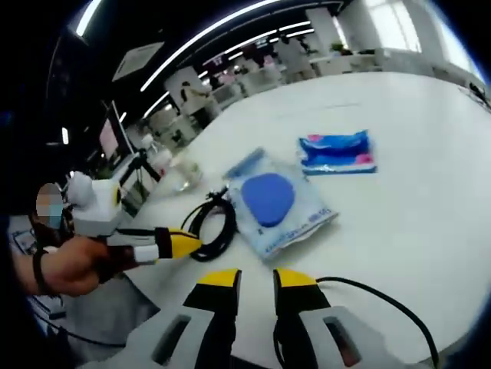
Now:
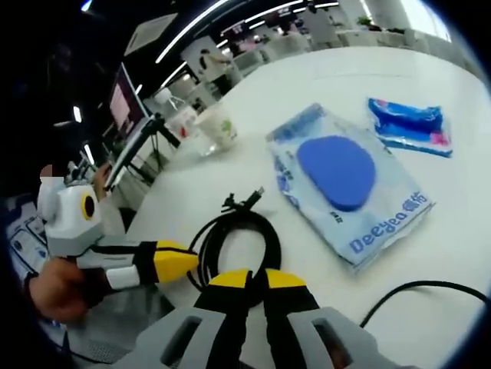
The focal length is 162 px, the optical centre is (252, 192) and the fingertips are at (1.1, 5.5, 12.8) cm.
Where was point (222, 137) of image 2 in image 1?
[192, 176]
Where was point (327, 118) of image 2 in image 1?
[267, 159]
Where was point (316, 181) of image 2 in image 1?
[250, 207]
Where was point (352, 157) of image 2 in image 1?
[277, 189]
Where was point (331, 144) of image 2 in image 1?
[264, 180]
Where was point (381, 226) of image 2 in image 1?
[286, 234]
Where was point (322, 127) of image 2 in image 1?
[261, 167]
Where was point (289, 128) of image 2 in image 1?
[238, 169]
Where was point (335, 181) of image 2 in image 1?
[262, 206]
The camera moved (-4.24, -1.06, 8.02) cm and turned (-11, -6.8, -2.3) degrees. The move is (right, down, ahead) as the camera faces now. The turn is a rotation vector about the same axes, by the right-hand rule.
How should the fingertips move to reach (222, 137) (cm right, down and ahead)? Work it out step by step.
Match in image 1: (192, 176)
Lens distortion: too large to triangulate
Depth by eye ≈ 28.6 cm
Right of the camera ≈ -5.7 cm
Down from the camera ≈ -10.2 cm
From the fingertips = (right, down, depth) - fingertips = (-5.7, -10.2, 28.6) - (1.1, 5.5, 12.8) = (-6.8, -15.7, 15.8) cm
Between the fingers? no
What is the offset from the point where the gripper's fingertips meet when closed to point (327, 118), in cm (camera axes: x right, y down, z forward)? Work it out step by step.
Match in image 1: (267, 159)
Lens distortion: too large to triangulate
Depth by eye ≈ 20.3 cm
Right of the camera ≈ 11.1 cm
Down from the camera ≈ -10.8 cm
From the fingertips = (right, down, depth) - fingertips = (11.1, -10.8, 20.3) - (1.1, 5.5, 12.8) = (10.0, -16.3, 7.5) cm
Between the fingers? no
